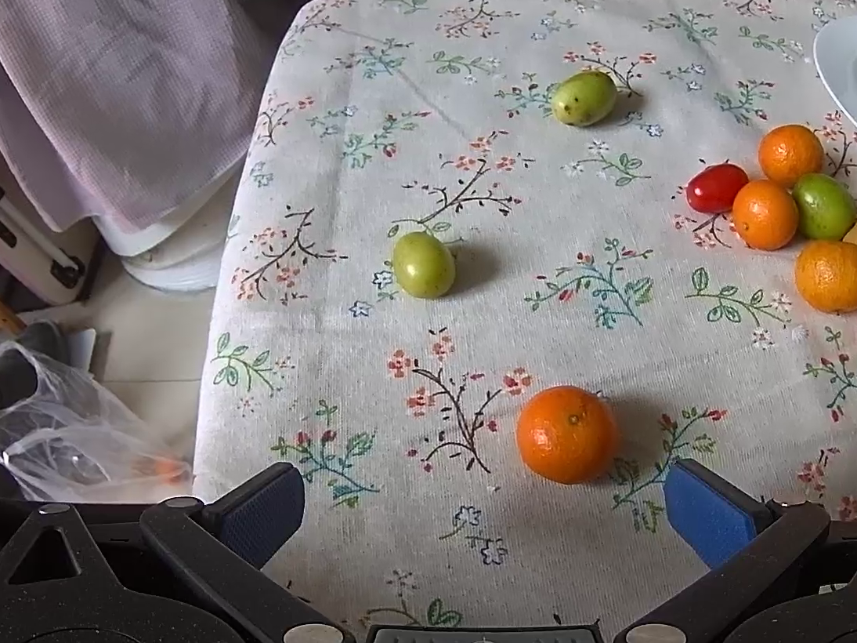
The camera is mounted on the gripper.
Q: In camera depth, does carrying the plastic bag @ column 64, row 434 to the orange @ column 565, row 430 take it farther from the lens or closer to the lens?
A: closer
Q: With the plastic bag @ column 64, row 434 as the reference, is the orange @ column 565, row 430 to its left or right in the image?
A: right
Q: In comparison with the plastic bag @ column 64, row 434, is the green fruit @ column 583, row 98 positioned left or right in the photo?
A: right
